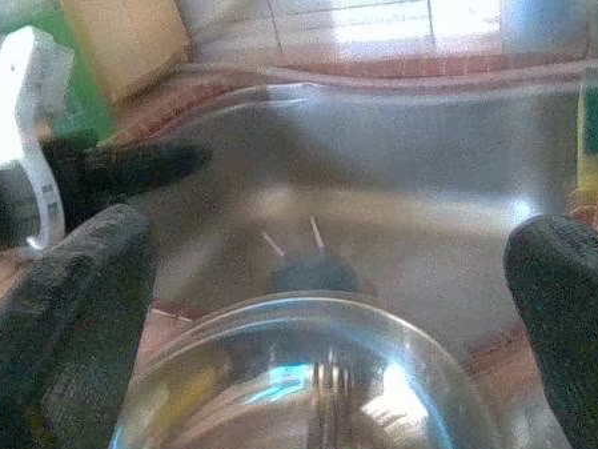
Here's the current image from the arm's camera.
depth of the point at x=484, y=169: 47 centimetres
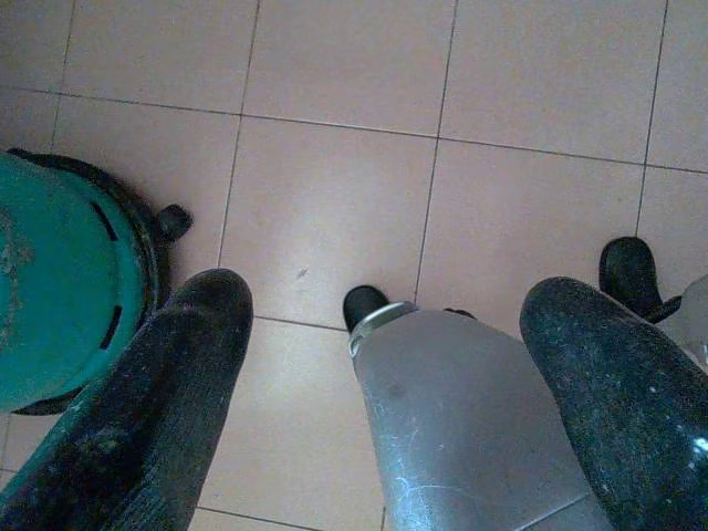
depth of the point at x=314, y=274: 63 centimetres
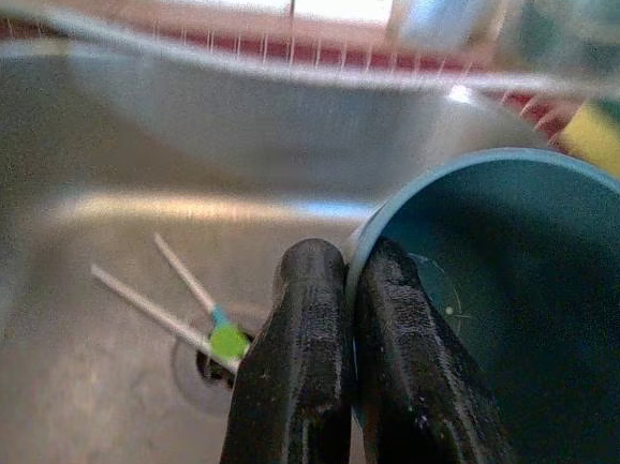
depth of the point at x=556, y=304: 10 centimetres
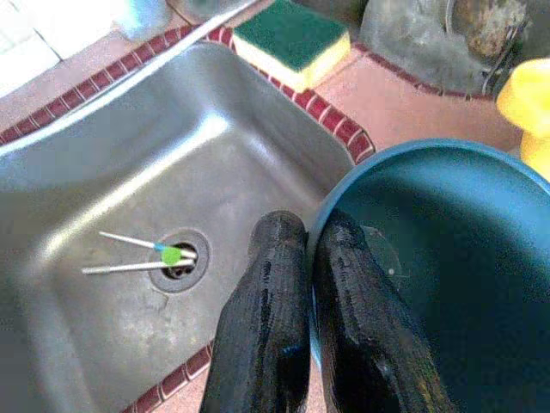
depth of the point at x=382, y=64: 31 centimetres
